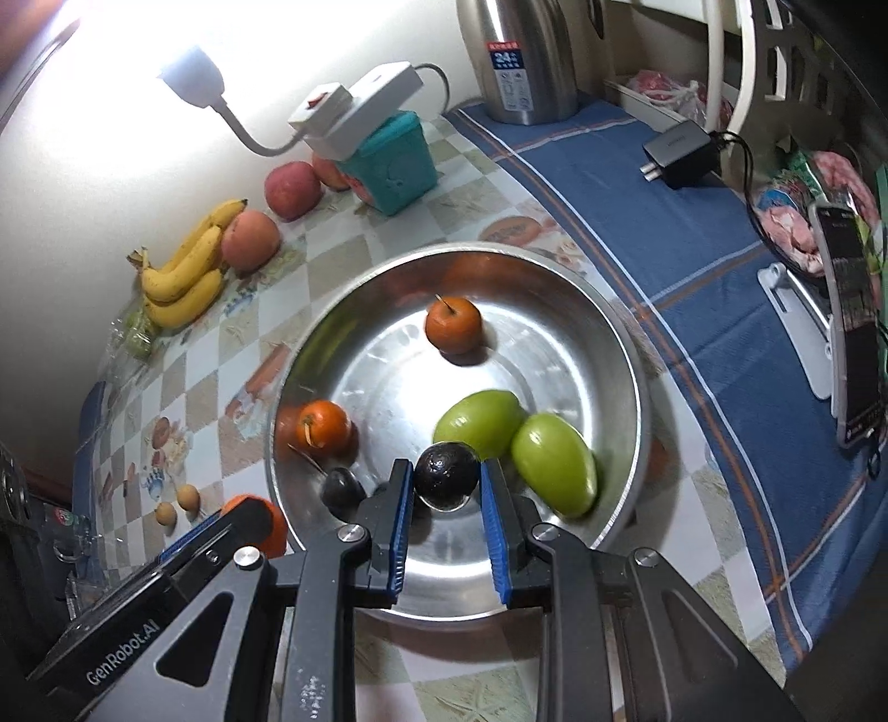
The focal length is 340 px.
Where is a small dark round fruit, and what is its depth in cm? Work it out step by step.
Pixel: (448, 470)
Opposite edges: (426, 503), (466, 444)
Apparent size = √((466 - 426)² + (503 - 444)²) = 71 px
Physical size ≈ 2.6 cm
Depth = focal length × physical size / apparent size = 340 × 2.6 / 71 = 12.5 cm
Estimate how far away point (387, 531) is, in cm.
8.1
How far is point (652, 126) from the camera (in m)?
0.27
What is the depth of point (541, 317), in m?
0.21
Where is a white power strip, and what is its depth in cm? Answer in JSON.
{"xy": [334, 119], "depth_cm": 20.0}
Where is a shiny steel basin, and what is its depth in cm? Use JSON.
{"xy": [559, 347], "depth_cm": 20.3}
